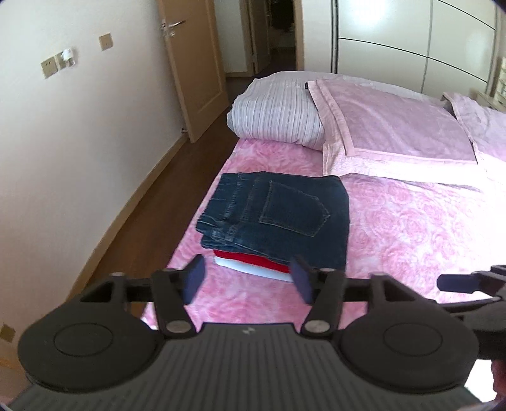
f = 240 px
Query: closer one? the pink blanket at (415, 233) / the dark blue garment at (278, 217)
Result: The dark blue garment
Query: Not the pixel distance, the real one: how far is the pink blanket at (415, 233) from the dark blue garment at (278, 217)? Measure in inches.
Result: ~17.2 in
